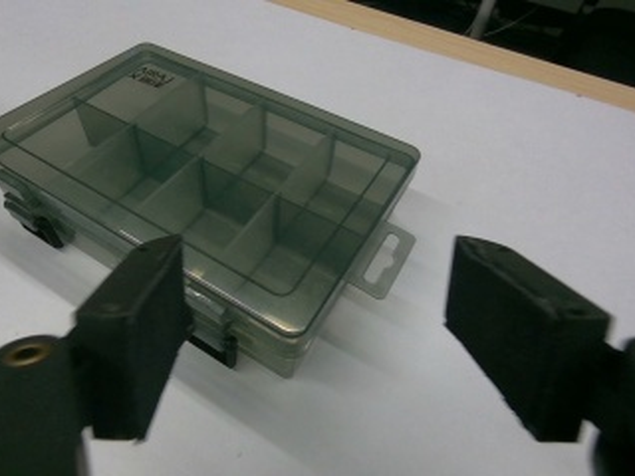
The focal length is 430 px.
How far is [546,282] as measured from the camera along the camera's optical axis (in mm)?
81

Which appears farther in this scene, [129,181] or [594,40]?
[594,40]

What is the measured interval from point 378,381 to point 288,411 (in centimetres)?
4.4

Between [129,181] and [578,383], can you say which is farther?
[129,181]

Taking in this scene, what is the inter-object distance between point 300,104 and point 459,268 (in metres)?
0.182

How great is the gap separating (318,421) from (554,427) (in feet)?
0.422

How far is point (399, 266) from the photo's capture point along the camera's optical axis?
0.662 ft

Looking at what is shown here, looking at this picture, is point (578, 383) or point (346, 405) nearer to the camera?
point (578, 383)

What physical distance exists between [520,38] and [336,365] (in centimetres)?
195.2

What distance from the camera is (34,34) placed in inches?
14.08

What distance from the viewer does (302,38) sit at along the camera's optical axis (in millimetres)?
393

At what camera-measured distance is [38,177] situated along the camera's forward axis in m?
0.192

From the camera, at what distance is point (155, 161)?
0.805 feet

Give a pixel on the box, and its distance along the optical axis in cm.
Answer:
[199,189], 23.6 cm

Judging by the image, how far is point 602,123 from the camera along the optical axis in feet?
1.134

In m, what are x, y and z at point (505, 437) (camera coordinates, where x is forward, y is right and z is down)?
(0.194, 0.081, 0.087)

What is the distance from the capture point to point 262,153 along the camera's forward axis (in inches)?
11.31

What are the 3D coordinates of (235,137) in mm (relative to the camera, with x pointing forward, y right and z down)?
(247, -48, -58)
